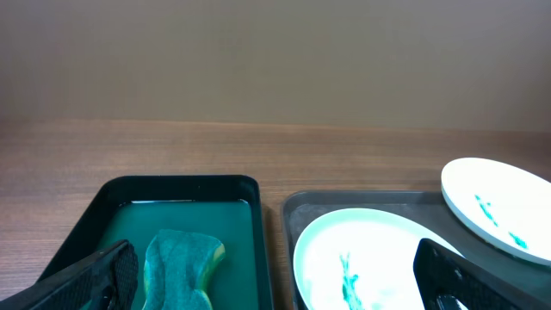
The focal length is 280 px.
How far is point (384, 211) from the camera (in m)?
0.351
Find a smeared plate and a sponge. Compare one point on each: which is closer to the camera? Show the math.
Smeared plate: pixel (358, 242), depth: about 32.7 cm
Sponge: pixel (184, 254), depth: about 26.3 cm
Compare the depths: 26.3 < 32.7
Closer to the camera: sponge
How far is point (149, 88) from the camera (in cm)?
56.3
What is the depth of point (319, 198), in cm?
39.0
